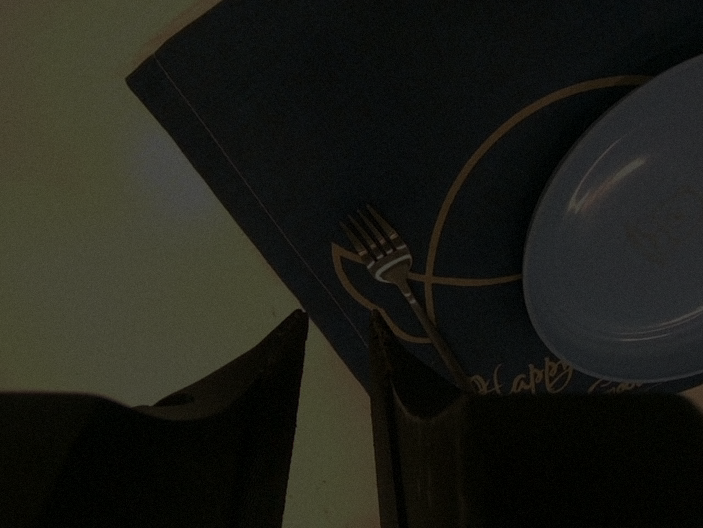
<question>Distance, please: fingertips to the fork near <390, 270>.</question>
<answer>11.4 cm</answer>
